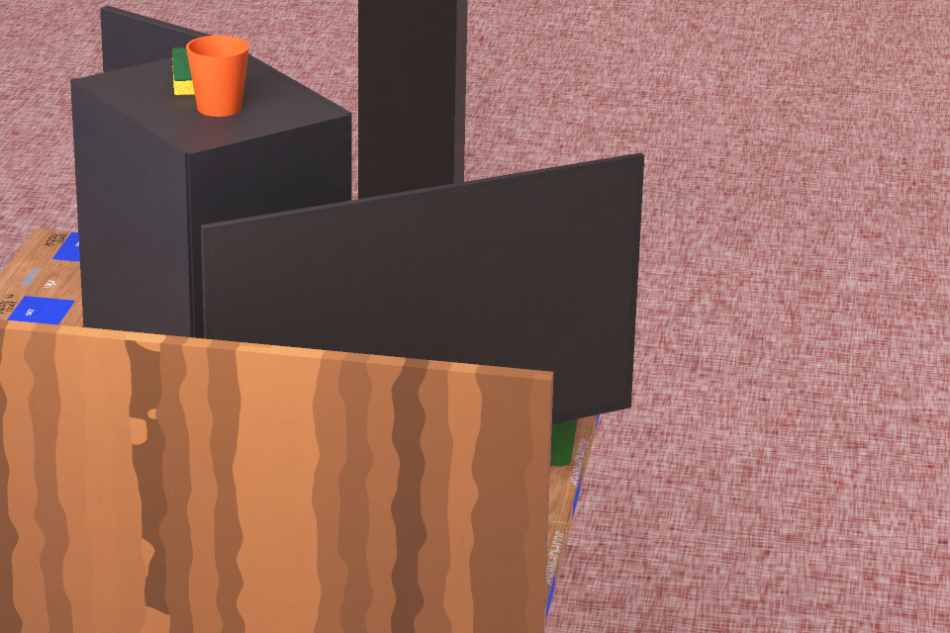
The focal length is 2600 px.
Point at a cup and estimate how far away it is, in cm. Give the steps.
Position in the image: (218, 73)
Endpoints: (191, 76), (244, 76)
Size in pixels = 244 - 191 = 53 px
True size ≈ 6.3 cm
Distance from the camera = focal length · true size / size in pixels = 2600 · 6.3 / 53 = 309.1 cm
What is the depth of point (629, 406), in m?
3.25
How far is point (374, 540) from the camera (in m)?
2.89
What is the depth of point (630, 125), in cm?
615.9
